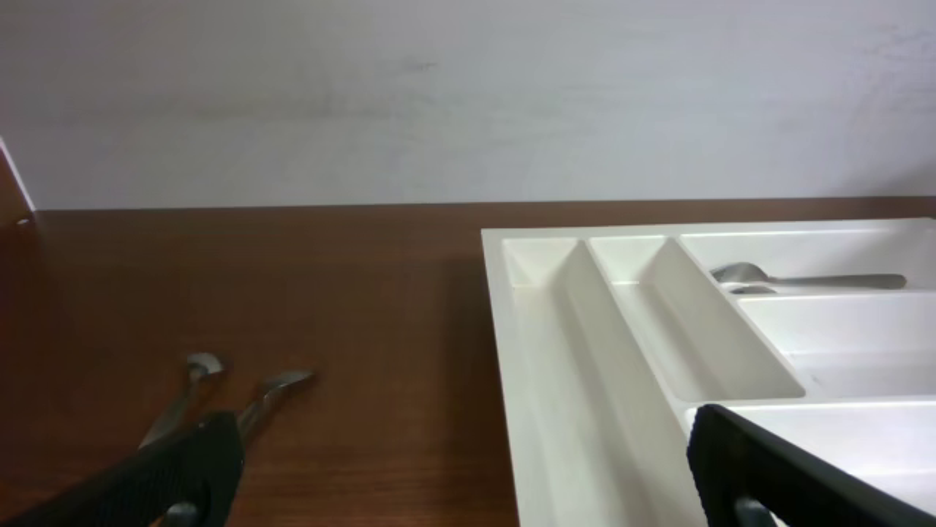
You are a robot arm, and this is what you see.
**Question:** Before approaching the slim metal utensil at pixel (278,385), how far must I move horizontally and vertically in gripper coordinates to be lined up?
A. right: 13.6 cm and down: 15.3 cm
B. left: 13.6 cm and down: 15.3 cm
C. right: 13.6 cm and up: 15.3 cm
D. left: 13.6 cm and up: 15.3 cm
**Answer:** B.

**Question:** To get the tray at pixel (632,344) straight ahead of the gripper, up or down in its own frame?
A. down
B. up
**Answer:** A.

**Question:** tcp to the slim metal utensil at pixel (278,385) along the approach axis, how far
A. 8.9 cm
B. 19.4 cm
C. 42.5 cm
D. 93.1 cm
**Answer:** B.

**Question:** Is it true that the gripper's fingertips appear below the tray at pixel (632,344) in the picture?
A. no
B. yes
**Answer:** B.

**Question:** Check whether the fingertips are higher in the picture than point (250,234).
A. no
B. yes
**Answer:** A.

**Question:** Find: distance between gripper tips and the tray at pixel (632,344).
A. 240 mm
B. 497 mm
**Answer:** A.

